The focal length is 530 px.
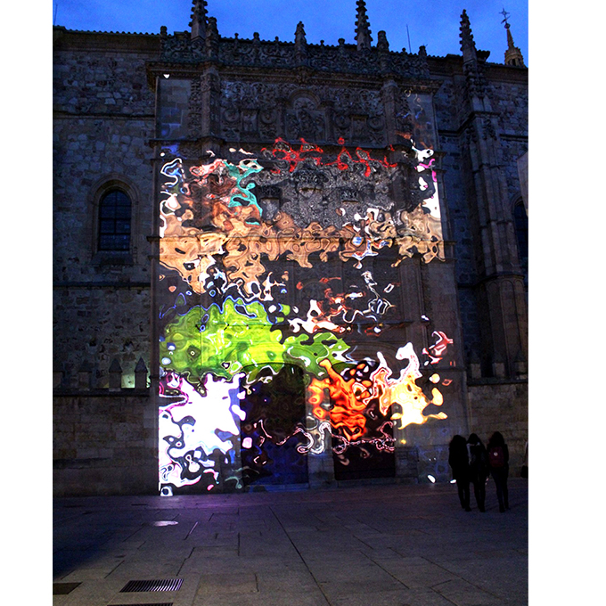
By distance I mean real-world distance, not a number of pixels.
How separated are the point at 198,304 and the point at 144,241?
4.57m

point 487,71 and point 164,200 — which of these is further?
point 487,71

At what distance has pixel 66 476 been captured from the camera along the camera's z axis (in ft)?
45.0

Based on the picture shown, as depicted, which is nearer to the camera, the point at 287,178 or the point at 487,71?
the point at 287,178

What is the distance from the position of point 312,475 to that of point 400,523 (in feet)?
23.9

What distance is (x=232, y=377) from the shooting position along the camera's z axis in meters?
15.1

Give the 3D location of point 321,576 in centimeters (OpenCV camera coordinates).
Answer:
(17, 262, 511)

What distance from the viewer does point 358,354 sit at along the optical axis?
16291 mm

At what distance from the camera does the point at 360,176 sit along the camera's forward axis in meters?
17.6

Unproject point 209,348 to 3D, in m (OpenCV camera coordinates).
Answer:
(-2.69, 1.30, 15.16)

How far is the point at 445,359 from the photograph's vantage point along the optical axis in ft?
54.5

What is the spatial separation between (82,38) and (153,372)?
13607 millimetres

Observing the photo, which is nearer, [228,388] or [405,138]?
[228,388]

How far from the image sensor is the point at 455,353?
16.7 m

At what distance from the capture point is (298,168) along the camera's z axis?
1711cm

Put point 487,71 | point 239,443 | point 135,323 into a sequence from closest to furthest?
point 239,443 < point 135,323 < point 487,71

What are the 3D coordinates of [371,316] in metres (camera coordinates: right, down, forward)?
(2.15, 0.43, 16.65)

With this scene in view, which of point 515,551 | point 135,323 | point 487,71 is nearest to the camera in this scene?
point 515,551

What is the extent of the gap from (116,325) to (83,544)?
1126 cm

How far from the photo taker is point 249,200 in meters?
16.4

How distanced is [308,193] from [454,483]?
9.81m

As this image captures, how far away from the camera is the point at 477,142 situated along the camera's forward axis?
20.4 meters

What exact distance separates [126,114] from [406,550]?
1815 centimetres
